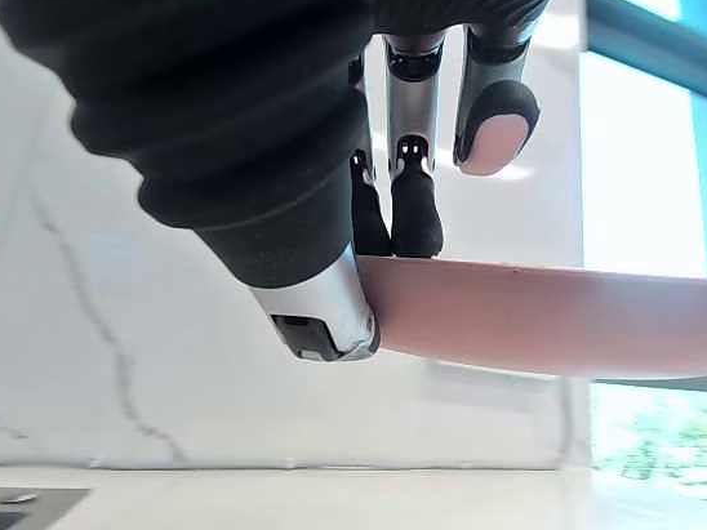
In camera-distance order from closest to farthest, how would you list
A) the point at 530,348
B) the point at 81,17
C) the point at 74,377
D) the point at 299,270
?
the point at 81,17 → the point at 299,270 → the point at 530,348 → the point at 74,377

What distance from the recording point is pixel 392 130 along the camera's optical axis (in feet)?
0.52

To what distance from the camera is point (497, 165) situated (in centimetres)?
13.5

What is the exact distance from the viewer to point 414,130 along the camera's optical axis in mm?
153

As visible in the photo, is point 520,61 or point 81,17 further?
point 520,61

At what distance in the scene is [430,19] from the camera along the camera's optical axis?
0.08m

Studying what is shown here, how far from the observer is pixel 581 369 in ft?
0.33

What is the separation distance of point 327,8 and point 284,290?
4.9 centimetres

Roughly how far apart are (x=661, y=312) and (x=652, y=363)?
0.041ft

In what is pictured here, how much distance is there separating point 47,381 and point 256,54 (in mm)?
485

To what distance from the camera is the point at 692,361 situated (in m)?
0.09

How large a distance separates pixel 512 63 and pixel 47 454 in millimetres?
507

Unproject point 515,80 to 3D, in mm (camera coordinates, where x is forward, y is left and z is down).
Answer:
(115, -47, -53)

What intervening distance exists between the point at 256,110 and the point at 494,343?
0.282 ft

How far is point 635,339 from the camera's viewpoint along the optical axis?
0.09 metres

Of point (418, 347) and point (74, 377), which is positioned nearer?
point (418, 347)

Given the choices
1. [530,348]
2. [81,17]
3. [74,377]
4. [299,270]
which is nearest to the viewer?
[81,17]

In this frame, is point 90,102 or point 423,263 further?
point 423,263

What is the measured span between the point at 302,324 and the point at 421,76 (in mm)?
94

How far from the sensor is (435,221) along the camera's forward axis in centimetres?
13.8

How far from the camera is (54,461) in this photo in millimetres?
380

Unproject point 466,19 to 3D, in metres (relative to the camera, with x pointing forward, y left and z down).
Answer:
(0.080, -0.023, -0.049)

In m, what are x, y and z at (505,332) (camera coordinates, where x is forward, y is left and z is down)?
(0.101, -0.039, 0.018)
